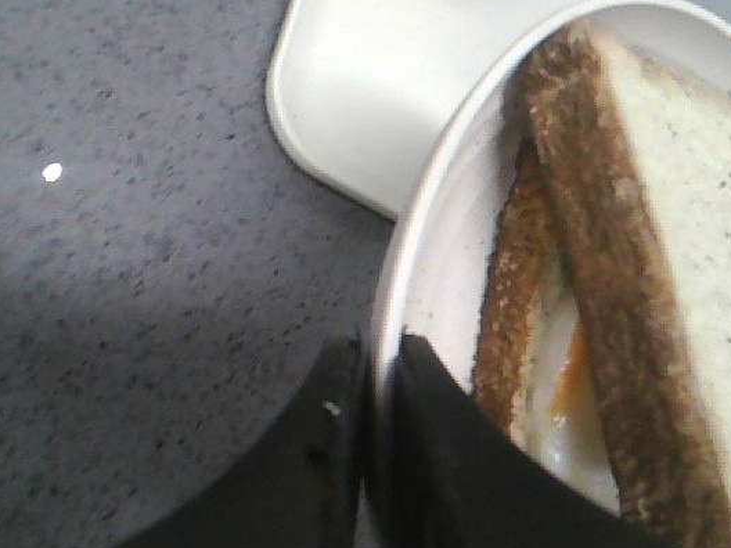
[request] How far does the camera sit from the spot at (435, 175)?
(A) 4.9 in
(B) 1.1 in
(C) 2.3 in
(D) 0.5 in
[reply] A
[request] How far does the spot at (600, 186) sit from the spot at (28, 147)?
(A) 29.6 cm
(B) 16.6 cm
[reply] B
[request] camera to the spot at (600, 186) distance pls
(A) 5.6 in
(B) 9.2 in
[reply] A
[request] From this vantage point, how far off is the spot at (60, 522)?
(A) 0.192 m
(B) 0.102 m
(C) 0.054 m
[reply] A
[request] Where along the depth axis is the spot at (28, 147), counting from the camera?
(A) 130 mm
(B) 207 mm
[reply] B
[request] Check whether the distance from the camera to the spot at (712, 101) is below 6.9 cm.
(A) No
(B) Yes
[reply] A
